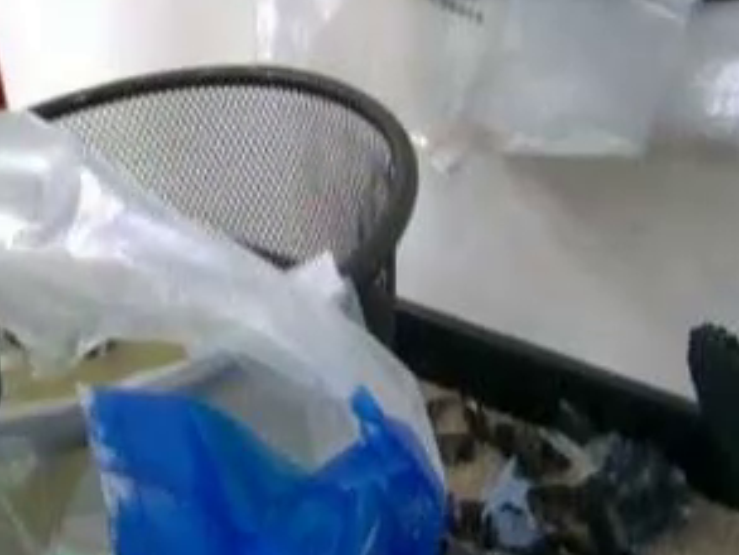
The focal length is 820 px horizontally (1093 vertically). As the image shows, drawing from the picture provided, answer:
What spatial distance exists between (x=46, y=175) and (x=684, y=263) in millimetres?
420

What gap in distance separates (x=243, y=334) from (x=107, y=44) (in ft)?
2.406

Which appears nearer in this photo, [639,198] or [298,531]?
[298,531]

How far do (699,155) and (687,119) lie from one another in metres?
0.066

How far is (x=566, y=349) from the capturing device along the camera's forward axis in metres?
0.597

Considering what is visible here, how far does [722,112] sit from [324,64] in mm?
199

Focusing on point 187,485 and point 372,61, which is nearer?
point 187,485

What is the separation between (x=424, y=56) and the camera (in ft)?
1.404

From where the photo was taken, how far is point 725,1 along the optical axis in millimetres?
418

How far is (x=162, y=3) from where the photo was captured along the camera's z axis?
2.458ft

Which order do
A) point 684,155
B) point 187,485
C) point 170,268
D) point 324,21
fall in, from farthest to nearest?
point 684,155, point 324,21, point 170,268, point 187,485

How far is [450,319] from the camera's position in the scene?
65.2cm

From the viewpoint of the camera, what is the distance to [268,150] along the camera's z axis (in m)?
0.385

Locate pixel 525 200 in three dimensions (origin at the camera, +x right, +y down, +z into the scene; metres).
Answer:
(0.104, -0.039, 0.579)

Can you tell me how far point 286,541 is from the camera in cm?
13.6

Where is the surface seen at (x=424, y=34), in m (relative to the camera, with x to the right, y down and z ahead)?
(0.026, -0.092, 0.426)

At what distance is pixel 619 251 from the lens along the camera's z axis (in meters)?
0.549

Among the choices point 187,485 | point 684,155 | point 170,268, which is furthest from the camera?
point 684,155

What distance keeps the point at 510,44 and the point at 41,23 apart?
2.109 ft

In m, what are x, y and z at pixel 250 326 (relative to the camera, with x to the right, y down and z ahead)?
(-0.024, 0.007, 0.161)

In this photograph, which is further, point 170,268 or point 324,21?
point 324,21

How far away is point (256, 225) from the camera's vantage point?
39.7 centimetres

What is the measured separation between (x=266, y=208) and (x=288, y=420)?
0.240 meters
